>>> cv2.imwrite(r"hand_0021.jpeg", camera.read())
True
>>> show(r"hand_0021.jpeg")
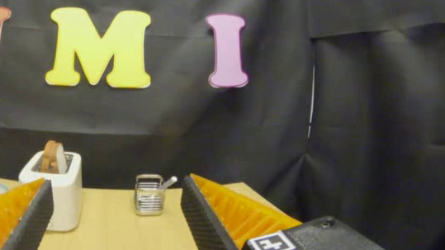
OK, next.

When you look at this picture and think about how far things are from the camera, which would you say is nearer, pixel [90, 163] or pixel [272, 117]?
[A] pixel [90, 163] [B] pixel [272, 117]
A
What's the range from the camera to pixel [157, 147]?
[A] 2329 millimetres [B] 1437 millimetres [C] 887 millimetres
C
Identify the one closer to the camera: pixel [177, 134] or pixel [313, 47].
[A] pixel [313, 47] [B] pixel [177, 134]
B
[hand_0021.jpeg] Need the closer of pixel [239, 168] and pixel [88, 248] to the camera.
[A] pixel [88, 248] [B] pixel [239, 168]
A
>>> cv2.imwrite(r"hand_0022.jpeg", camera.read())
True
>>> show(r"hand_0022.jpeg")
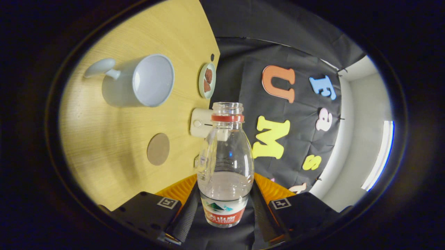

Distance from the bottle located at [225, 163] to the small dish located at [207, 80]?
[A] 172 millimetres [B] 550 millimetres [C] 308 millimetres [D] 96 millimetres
B
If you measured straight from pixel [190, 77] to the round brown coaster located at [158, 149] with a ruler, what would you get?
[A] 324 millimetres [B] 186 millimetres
A
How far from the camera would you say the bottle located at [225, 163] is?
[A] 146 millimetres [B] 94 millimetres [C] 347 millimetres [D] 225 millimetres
B
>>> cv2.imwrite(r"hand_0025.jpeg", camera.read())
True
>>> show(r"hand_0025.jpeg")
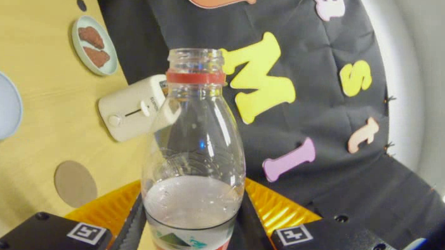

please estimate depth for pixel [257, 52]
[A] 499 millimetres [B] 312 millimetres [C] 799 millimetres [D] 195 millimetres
C
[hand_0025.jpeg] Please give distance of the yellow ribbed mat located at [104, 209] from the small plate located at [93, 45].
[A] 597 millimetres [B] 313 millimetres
A
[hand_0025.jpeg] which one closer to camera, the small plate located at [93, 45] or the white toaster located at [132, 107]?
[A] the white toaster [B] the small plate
A
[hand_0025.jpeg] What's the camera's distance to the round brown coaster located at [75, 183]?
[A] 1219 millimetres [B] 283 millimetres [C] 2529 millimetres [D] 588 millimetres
B
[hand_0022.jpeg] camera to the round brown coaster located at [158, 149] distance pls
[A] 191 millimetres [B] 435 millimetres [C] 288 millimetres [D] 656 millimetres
C
